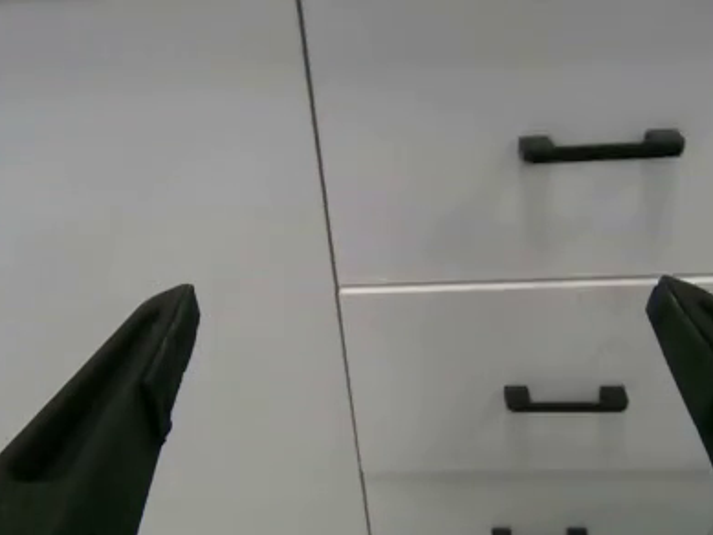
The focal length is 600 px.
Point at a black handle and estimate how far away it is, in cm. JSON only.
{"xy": [662, 145], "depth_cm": 37.3}
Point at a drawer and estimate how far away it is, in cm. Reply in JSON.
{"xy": [449, 76], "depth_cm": 36.8}
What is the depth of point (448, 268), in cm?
44.7
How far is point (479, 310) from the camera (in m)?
0.464
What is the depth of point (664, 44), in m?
0.355
